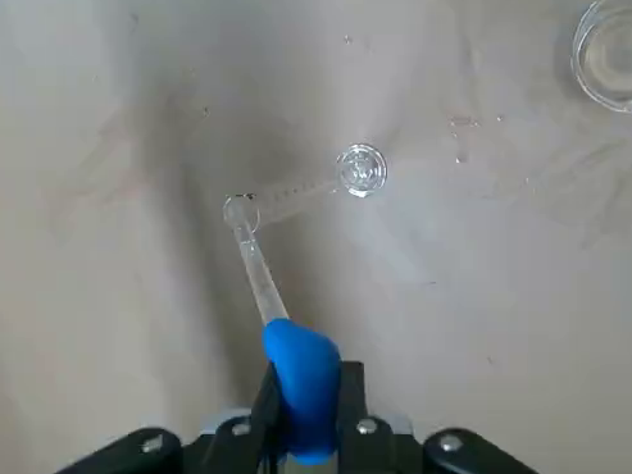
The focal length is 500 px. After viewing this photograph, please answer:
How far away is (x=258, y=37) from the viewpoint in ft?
1.89

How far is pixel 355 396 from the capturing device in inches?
4.97

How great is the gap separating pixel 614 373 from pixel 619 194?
7.37 inches

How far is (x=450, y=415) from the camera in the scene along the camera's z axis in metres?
0.59

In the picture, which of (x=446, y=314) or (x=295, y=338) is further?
(x=446, y=314)

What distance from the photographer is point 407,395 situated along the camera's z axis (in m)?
0.61

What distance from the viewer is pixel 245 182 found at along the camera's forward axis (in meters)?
0.64

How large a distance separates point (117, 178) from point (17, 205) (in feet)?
0.79

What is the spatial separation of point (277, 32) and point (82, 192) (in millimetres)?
410

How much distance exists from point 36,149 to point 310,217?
484mm

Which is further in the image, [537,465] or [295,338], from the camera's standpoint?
[537,465]

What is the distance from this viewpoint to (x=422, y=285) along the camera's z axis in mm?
565

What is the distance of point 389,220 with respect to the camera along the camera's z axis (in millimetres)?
564

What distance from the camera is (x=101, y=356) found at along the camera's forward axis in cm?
84.7

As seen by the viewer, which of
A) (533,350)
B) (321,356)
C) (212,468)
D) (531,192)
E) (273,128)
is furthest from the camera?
(273,128)

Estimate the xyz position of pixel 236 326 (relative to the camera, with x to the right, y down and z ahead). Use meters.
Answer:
(-0.109, 0.123, 0.702)

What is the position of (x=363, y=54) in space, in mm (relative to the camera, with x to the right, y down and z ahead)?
(51, -198, 527)

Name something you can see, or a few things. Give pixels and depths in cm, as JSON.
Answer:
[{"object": "bulb", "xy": [303, 377], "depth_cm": 13.5}]
